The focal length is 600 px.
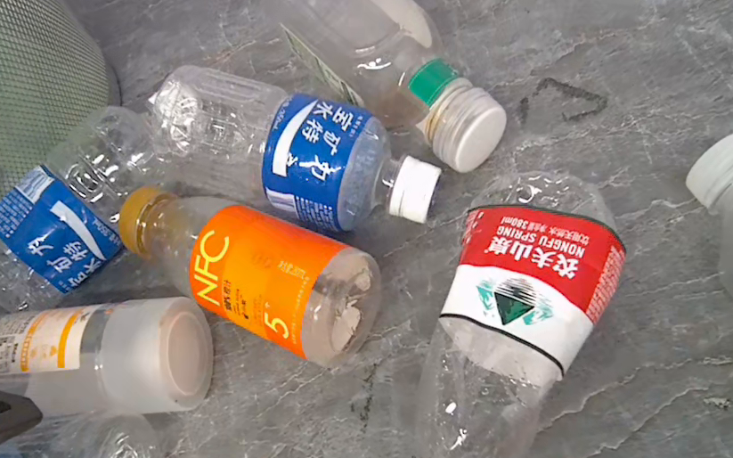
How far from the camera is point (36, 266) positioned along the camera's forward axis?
1.130ft

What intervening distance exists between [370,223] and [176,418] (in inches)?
6.07

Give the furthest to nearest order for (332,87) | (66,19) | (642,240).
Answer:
(66,19)
(332,87)
(642,240)

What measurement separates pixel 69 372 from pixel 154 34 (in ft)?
0.950

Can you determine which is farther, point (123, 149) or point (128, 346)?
point (123, 149)

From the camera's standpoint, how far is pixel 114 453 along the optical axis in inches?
12.77

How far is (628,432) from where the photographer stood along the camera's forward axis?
0.892 ft

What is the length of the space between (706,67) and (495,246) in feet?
0.599

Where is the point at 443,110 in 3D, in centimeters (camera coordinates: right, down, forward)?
(4.1, -5.6, 33.1)

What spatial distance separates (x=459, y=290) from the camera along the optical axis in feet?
0.864

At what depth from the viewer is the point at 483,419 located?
9.45 inches

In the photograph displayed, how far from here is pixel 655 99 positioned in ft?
1.161

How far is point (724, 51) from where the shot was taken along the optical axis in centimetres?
35.9

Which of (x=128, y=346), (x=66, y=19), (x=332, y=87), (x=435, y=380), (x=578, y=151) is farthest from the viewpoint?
(x=66, y=19)

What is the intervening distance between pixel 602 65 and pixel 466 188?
10.8cm

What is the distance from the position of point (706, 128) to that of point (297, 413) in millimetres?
265

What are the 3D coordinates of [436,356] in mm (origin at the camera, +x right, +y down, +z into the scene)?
(31, 53, 256)

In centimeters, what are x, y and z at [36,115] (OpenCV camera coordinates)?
(-20.5, -6.3, 38.0)

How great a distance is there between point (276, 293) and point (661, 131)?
228 millimetres

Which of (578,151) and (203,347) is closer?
(203,347)

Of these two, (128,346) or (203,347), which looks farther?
(203,347)

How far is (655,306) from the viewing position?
0.298m

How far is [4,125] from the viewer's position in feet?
1.191
